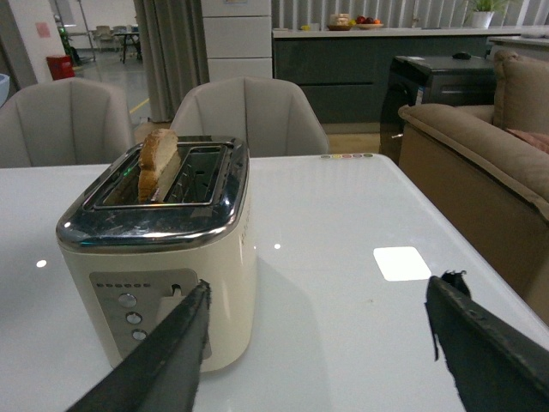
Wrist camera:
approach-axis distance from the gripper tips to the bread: 9.7 in.
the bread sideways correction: 5.0 in left.
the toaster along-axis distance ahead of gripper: 4.7 in.
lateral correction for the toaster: Left.
